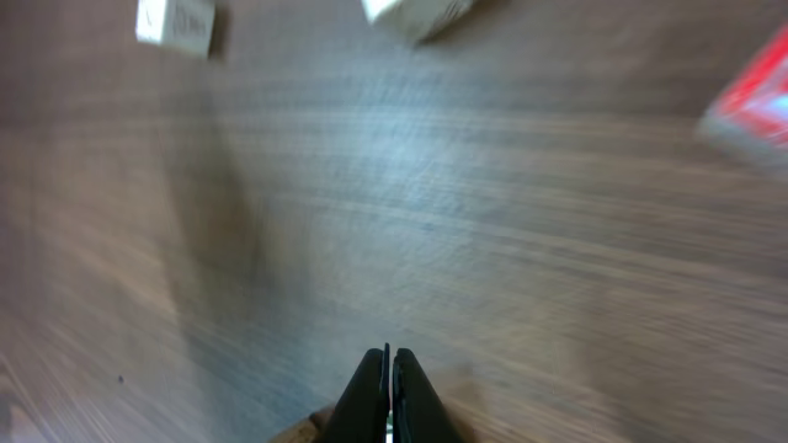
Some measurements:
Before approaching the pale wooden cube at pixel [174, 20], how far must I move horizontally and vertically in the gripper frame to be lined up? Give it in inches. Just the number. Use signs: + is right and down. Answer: (-4.8, -3.2)
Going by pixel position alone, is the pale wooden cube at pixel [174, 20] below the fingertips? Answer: no
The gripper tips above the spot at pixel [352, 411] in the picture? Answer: yes
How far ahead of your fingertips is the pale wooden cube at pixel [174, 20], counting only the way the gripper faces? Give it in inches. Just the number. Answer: 6.9
